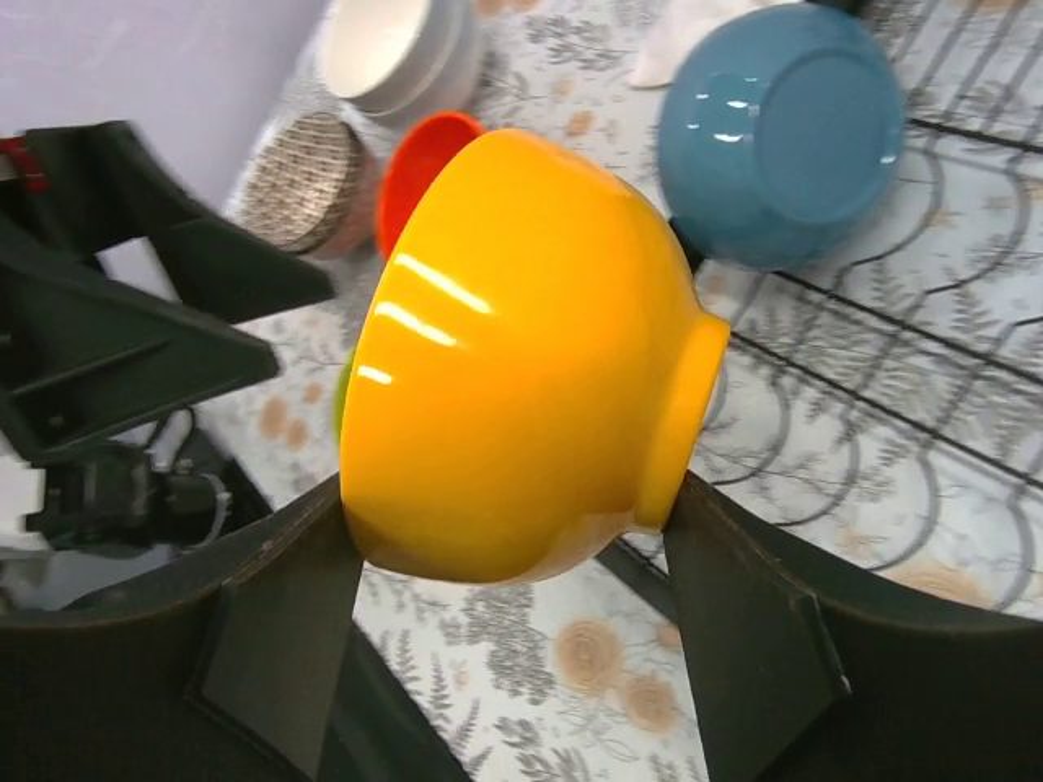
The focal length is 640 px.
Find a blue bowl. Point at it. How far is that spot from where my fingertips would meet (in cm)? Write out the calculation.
Where the fingertips would meet: pixel (516, 480), depth: about 14.9 cm
Blue bowl: pixel (784, 114), depth: about 25.4 cm
Ahead = object depth - fingertip depth = 25.4 - 14.9 = 10.5 cm
Right of the fingertips: about 10.7 cm
Down from the fingertips: about -13.3 cm
Distance = sqrt(ahead^2 + right^2 + down^2) = sqrt(10.5^2 + 10.7^2 + (-13.3)^2) = 20.0 cm
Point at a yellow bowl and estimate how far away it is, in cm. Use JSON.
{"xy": [533, 370], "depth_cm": 11.1}
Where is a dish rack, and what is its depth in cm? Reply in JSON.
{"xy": [892, 354], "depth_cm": 30.4}
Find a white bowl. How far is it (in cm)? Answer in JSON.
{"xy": [382, 48], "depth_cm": 44.0}
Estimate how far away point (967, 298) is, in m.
0.292
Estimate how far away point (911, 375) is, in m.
0.298
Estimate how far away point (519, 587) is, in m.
0.393
